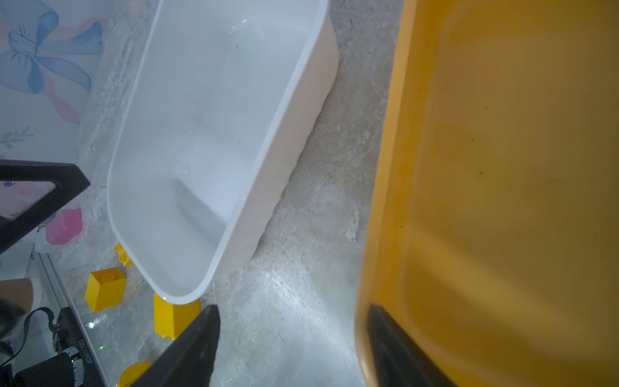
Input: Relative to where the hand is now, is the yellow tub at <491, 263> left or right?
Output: right
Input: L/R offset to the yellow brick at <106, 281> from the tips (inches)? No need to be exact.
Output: 10 inches to the left
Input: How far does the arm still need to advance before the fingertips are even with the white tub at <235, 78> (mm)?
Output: approximately 188 millimetres
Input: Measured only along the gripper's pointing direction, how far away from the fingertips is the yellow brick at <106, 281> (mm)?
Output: approximately 152 millimetres
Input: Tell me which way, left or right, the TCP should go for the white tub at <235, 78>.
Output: left
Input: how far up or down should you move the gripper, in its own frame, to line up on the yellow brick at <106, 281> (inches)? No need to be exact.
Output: 6 inches down
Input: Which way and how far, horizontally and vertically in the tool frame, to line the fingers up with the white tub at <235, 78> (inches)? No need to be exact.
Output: 2 inches to the left, then 3 inches up
